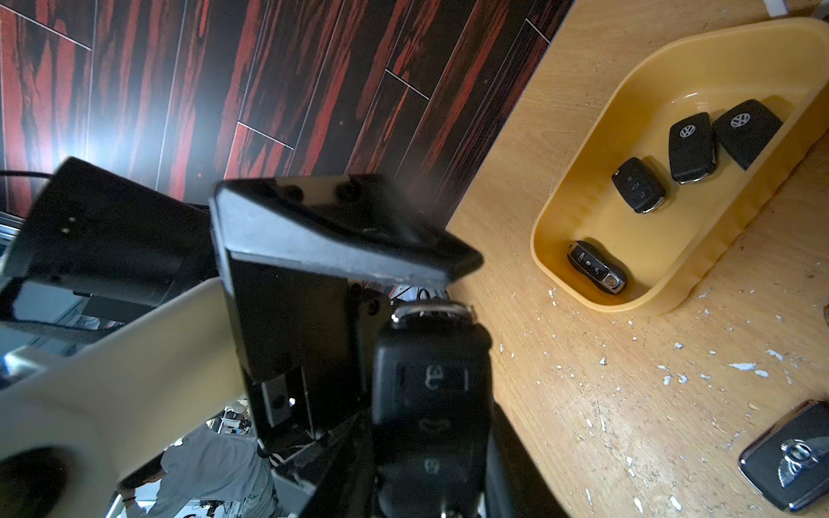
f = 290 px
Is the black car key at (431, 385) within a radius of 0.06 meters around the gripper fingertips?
yes
